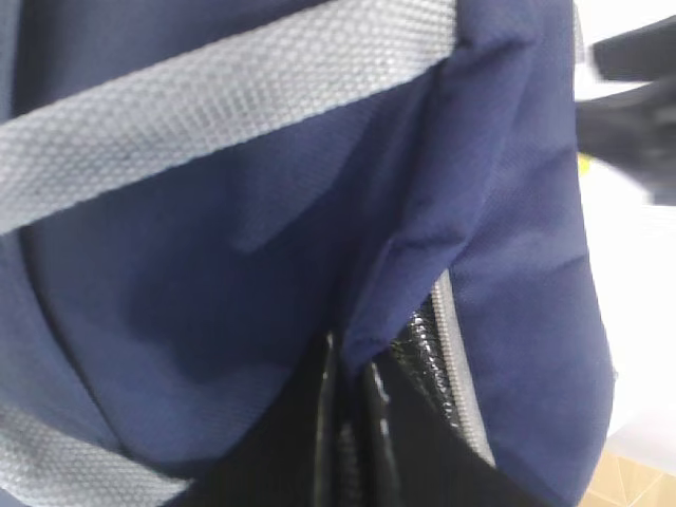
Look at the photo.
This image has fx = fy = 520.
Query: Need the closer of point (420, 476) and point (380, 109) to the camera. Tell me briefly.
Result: Weighing point (420, 476) against point (380, 109) for camera distance, the nearer is point (420, 476).
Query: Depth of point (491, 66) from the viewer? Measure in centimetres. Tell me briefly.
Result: The camera is separated from point (491, 66) by 11.0 centimeters.
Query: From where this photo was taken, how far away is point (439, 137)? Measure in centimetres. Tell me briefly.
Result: Along the camera's viewing axis, point (439, 137) is 11.3 centimeters out.
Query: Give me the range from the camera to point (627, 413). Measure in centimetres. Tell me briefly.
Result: From the viewpoint of this photo, point (627, 413) is 43.5 centimeters away.
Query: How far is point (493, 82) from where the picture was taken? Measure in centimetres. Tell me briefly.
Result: The distance between the lens and point (493, 82) is 11.0 centimeters.
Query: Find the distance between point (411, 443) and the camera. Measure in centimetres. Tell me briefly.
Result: Point (411, 443) has a depth from the camera of 7.6 centimeters.
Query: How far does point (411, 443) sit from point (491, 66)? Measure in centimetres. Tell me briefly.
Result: The distance of point (491, 66) from point (411, 443) is about 7.7 centimeters.
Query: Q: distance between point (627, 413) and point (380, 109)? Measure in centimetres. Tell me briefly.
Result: As the crow flies, point (627, 413) to point (380, 109) is 43.1 centimeters.
